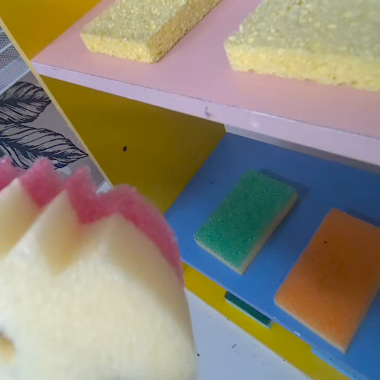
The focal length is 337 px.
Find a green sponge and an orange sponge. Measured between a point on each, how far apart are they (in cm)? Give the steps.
Green sponge: at (245, 217), depth ~ 39.9 cm
Orange sponge: at (339, 277), depth ~ 31.8 cm
Offset in the image plane ~ 7.9 cm
Depth offset = 39.9 - 31.8 = 8.1 cm
Distance = sqrt(offset in the image plane**2 + depth offset**2) = sqrt(7.9**2 + 8.1**2) = 11.3 cm
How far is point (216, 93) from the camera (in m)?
0.164
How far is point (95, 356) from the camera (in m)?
0.073
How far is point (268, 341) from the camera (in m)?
0.447
